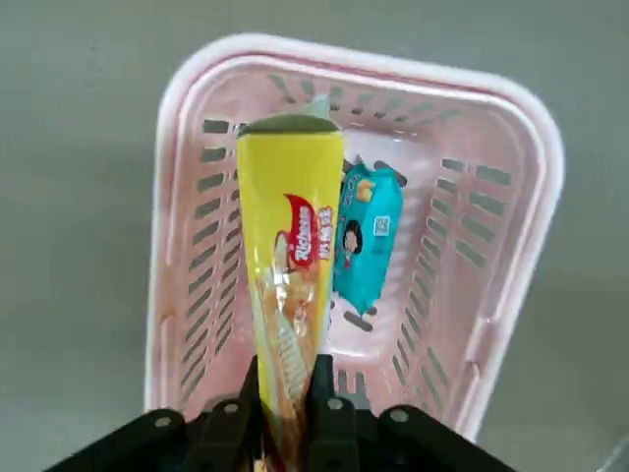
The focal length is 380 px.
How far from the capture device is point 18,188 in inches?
13.78

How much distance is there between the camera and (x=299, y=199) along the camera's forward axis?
116 millimetres

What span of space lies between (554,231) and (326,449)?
0.339 m

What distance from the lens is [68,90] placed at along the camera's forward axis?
1.066 ft

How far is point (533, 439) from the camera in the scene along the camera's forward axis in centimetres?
40.1

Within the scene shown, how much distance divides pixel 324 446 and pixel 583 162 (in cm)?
34.8

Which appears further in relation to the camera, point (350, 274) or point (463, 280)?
point (350, 274)

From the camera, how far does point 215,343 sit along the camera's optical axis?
31.5 cm

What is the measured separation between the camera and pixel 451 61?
30.7 centimetres

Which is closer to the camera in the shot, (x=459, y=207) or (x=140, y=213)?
(x=459, y=207)

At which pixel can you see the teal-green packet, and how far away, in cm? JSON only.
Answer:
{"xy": [366, 236], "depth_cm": 29.8}

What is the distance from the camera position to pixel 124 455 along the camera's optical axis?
0.089m

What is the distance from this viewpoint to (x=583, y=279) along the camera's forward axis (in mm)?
351

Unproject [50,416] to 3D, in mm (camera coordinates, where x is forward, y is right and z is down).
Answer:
(418, -294, 198)

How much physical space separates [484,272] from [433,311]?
72 mm

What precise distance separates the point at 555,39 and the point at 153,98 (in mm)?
332

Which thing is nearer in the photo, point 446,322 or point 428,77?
point 428,77

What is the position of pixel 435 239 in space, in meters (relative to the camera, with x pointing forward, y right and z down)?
(0.299, 0.094, 0.001)
